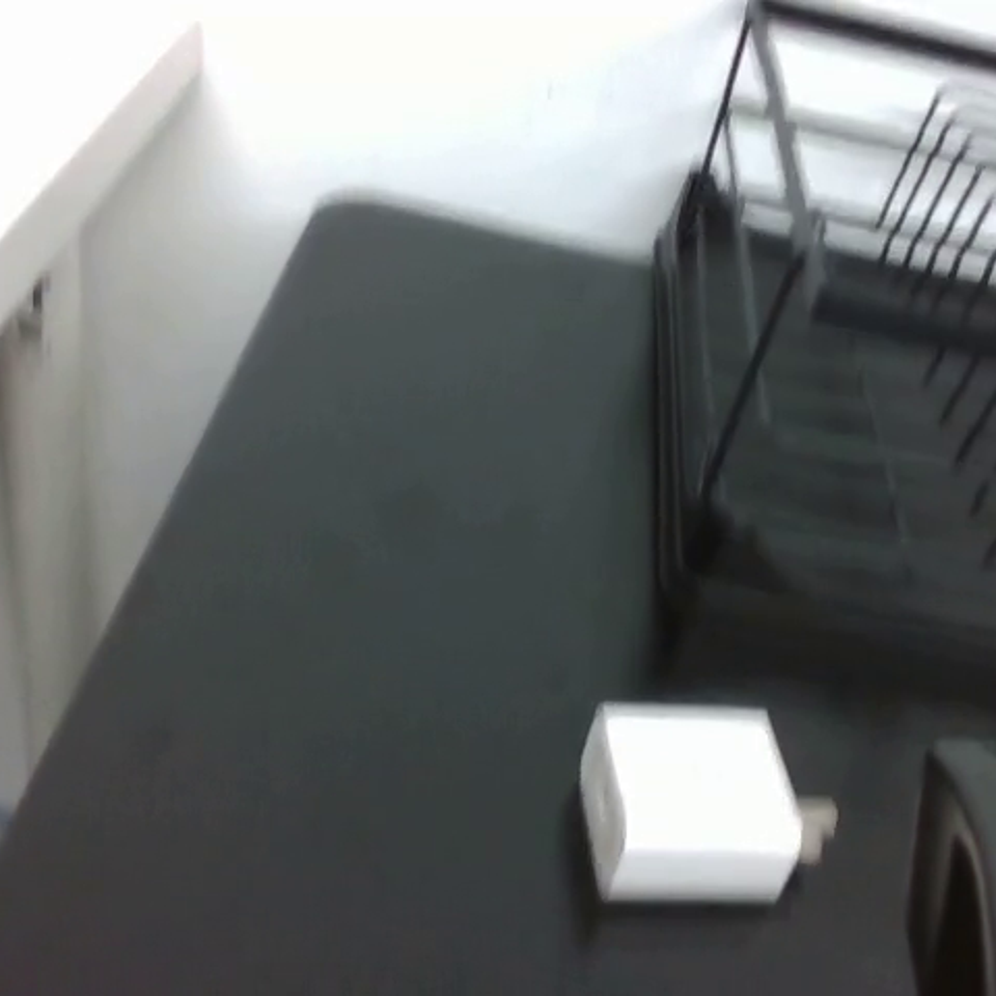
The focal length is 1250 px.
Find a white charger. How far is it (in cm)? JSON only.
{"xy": [685, 806], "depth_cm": 35.4}
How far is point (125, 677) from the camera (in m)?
0.39
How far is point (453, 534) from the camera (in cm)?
47.3
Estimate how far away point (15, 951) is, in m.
0.31
